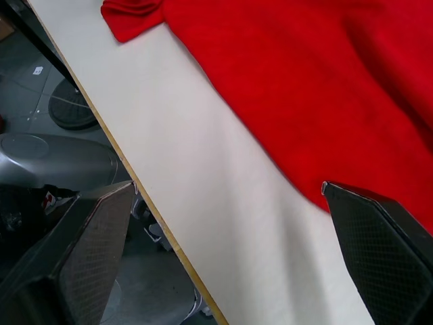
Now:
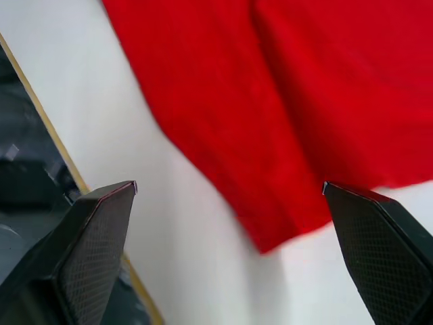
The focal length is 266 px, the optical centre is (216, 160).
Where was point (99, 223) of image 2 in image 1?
on the gripper
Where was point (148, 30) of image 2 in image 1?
[219, 81]
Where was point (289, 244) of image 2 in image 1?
hidden
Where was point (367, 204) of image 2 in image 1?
on the gripper
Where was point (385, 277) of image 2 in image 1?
on the gripper
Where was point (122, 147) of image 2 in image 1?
[210, 205]
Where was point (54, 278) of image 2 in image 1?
on the gripper
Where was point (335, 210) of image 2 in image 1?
on the gripper
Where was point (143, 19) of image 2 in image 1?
[213, 72]
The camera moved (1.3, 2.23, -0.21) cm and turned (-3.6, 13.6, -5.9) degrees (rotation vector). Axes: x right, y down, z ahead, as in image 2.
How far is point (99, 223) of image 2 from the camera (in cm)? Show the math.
In image 1: it moves with the camera, so can't triangulate
Depth: about 7.1 cm
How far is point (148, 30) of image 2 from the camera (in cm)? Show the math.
In image 1: (219, 81)
Lens distortion: small
With the camera's turn undone = (219, 81) rotated by (3.6, -13.6, 5.9) degrees = (164, 58)
Disparity in y = 58 - 30 = 28 px
Pixels from centre = 58 - 160 = -102 px
Depth = (focal length * move down - pixels from centre * move ahead) / disparity = (266 * 2.23 - (-102) * (-0.21)) / 28 = (593.18 - 21.42) / 28 = 571.76 / 28 = 20.4 cm
